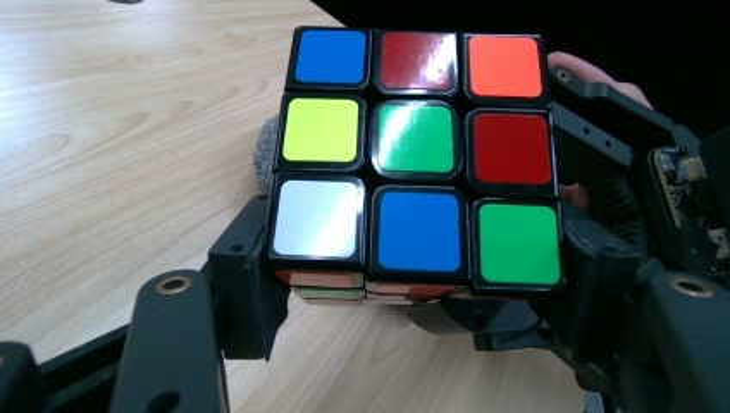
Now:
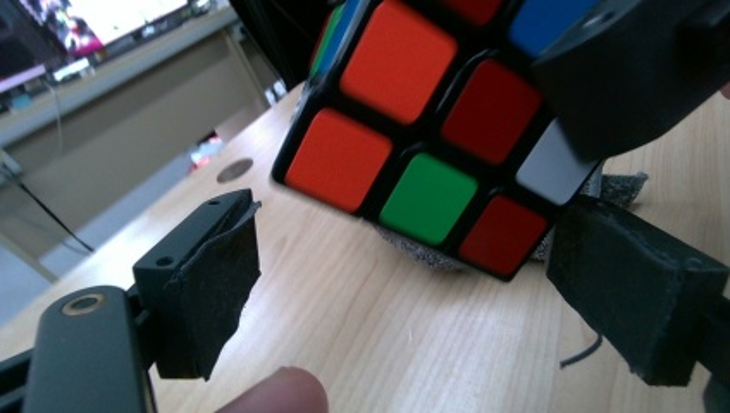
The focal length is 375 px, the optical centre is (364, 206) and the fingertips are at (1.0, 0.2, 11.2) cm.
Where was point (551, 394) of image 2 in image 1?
[328, 392]
